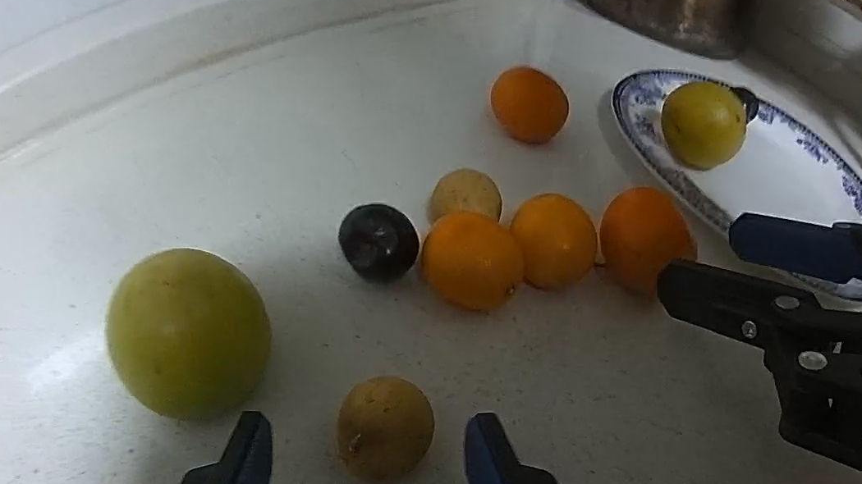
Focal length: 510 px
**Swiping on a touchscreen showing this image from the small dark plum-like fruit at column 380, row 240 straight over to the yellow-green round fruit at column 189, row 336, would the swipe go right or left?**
left

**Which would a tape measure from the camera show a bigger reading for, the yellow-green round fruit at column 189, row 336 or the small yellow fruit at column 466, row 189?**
the small yellow fruit

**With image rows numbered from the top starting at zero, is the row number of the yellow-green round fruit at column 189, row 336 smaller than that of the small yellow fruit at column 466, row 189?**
no

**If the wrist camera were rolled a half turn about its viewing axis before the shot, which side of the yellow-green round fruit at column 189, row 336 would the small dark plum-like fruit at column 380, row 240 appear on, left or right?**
left

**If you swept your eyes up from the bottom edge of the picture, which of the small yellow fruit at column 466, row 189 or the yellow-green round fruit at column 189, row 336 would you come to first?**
the yellow-green round fruit

